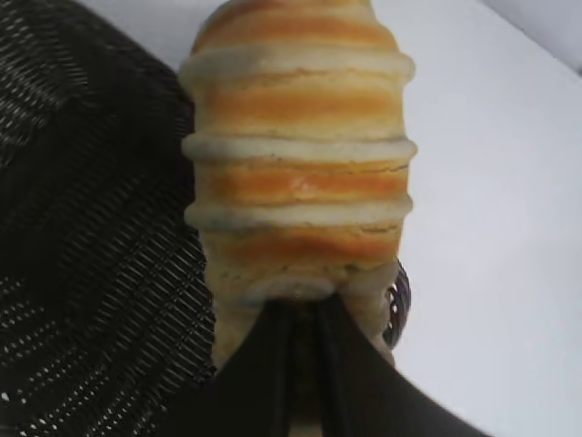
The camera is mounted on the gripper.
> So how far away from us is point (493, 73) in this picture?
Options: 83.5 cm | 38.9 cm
38.9 cm
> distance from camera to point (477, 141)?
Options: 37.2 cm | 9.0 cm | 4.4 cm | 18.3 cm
37.2 cm
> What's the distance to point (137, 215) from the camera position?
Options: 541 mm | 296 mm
296 mm
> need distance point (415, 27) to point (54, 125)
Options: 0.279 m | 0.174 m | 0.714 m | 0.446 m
0.279 m
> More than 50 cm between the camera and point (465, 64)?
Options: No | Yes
No
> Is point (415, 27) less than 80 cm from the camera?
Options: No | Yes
Yes
